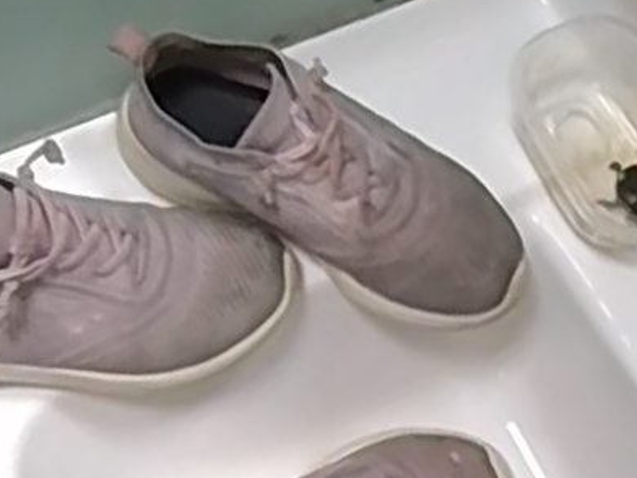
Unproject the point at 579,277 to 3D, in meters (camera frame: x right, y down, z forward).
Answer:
(0.141, 0.021, 0.569)

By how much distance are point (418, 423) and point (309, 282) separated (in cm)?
13.9

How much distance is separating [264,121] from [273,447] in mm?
226

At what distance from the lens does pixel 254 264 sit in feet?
1.715

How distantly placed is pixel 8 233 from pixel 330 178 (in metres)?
0.154

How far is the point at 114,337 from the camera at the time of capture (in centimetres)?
49.6

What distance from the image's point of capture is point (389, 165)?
1.720 feet

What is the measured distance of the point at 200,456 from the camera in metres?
0.603

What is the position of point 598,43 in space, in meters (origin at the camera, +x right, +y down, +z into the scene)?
(0.160, -0.112, 0.593)

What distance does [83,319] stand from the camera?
0.494 m

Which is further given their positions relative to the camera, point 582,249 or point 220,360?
point 582,249

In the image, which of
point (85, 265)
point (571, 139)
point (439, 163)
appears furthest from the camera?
point (571, 139)

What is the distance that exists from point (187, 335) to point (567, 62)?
270 millimetres

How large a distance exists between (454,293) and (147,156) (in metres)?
0.178

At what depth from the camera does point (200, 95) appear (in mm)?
568

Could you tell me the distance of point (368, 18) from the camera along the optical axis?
625mm

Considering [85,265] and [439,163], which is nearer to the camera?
[85,265]

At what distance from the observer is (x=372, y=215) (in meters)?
0.517

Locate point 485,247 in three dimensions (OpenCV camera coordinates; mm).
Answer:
(84, 4, 529)

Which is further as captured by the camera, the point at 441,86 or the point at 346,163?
the point at 441,86

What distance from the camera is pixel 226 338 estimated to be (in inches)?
20.21

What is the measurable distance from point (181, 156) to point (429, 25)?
0.665ft

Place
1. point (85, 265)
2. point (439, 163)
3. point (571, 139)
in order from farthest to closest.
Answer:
point (571, 139) > point (439, 163) > point (85, 265)
